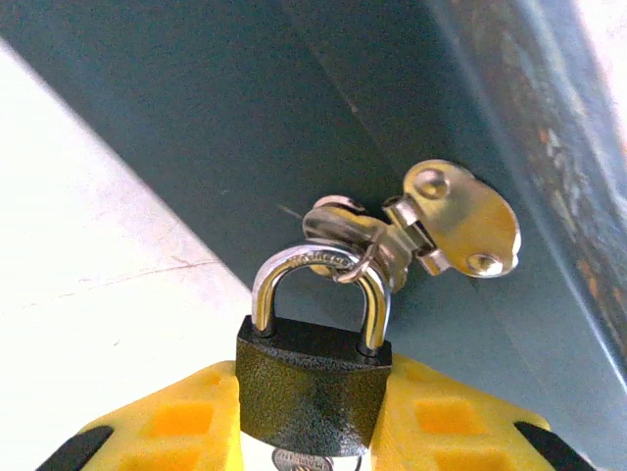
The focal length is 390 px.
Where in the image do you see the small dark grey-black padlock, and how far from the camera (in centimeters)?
(312, 378), 7.5 centimeters

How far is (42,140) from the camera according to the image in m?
0.128

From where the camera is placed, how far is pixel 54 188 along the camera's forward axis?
0.131 metres

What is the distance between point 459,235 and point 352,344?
0.101 feet

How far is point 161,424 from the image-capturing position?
0.064m

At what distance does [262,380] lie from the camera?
0.077m

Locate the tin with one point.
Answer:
[294,118]

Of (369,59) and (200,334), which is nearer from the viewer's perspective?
(369,59)

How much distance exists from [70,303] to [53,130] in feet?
0.198

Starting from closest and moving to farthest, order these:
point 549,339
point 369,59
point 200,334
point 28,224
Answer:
point 369,59
point 549,339
point 28,224
point 200,334

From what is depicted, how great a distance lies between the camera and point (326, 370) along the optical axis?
2.93 inches

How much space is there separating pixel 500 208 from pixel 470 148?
0.012 m

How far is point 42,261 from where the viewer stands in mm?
131

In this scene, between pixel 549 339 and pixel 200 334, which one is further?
pixel 200 334

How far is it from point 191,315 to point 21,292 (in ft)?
0.190

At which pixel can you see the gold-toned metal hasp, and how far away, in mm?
[460, 221], 69 mm

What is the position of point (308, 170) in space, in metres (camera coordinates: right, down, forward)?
(0.000, -0.013, 0.075)

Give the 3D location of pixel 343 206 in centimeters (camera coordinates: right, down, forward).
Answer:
(0.7, -0.6, 7.6)

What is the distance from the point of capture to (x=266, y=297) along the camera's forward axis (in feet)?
0.257

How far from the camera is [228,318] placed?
0.526ft
